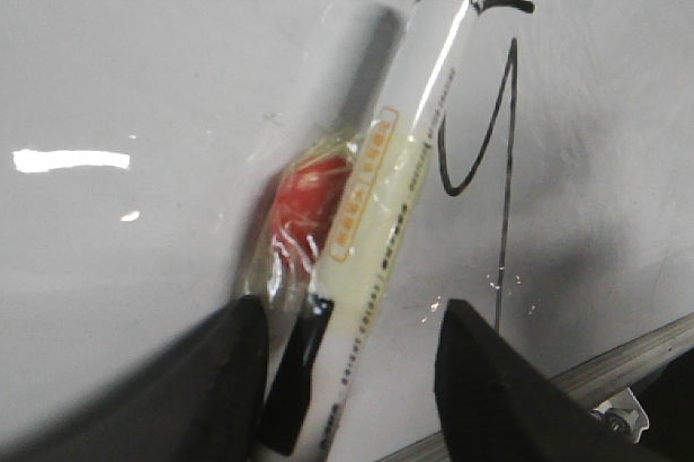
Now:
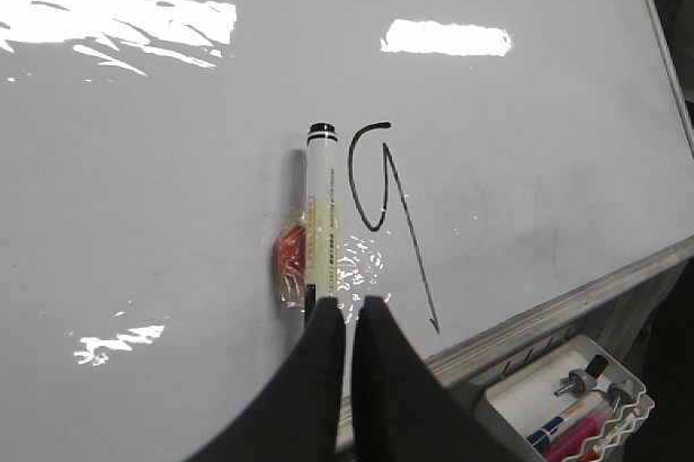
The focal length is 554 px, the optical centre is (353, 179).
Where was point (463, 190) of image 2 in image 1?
[592, 157]
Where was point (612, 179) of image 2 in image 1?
out of view
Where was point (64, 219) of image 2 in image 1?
out of view
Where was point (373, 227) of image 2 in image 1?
[453, 187]
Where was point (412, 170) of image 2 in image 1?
[540, 103]
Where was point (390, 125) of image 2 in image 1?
[533, 9]
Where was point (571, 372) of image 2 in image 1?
hidden
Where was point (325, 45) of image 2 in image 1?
out of view
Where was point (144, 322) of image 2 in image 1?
out of view
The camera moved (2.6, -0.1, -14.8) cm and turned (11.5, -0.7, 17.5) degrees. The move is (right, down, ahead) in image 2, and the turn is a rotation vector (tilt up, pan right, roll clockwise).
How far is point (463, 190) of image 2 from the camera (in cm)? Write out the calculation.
Same point in image 1: (592, 157)
Lens distortion: small
Without the rotation = (592, 157) rotated by (-11.5, 0.7, -17.5) degrees = (599, 195)
Parallax in x = 599 - 463 = 136 px
Pixels from centre = 599 - 353 = 246 px
Depth = (focal length · move right - pixels from centre · move ahead) / parallax = (554 · 2.6 - 246 · (-14.8)) / 136 = (1440.4 - (-3640.8)) / 136 = 5081.2 / 136 = 37.4 cm
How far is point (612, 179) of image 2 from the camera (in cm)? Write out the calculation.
Same point in image 1: out of view, so can't triangulate
Depth by eye ≈ 51.8 cm
